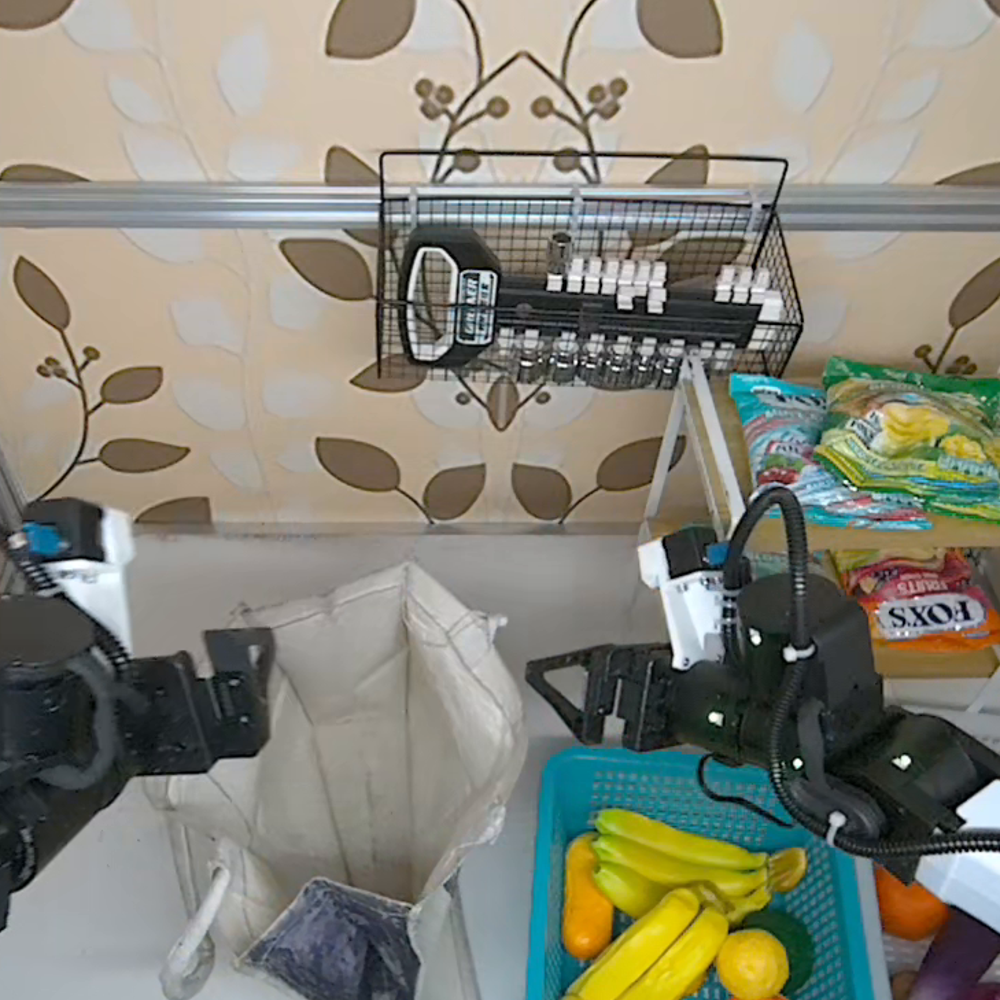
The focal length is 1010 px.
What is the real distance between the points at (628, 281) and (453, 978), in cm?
61.0
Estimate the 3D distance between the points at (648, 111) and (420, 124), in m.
0.20
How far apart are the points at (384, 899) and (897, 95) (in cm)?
80.2
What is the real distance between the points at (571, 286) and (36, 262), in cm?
54.0
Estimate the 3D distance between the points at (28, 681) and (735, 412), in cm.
62.7
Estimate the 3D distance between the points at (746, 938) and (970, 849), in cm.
32.4
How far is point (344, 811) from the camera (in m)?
0.98
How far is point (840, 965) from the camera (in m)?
0.81
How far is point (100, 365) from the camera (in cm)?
108.9
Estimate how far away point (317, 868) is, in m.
0.90
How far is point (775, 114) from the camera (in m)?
0.89
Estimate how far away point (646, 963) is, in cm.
80.9
